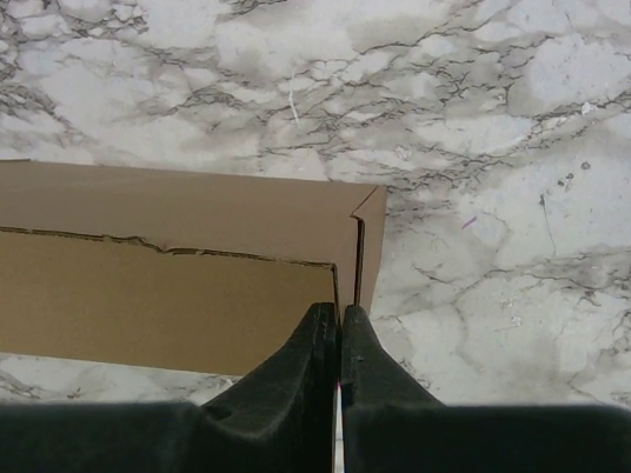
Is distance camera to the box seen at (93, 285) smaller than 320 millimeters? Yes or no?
yes
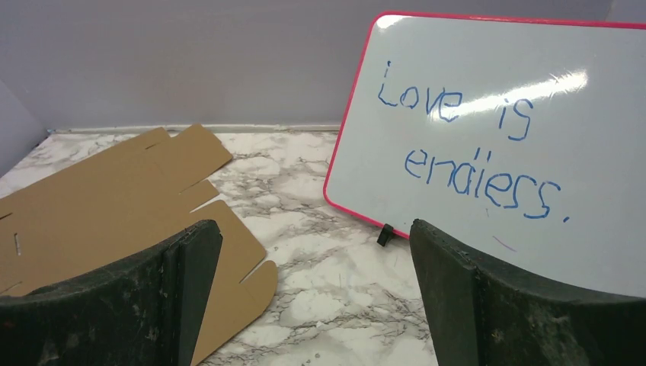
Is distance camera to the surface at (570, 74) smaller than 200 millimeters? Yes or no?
no
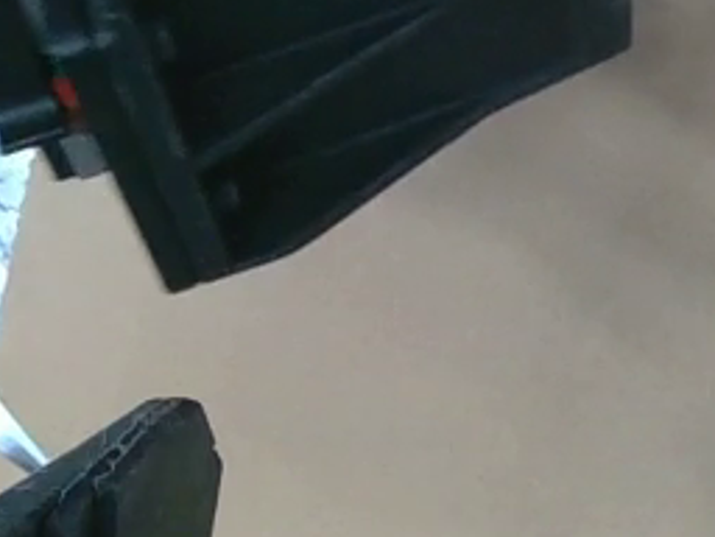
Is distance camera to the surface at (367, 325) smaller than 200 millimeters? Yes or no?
no
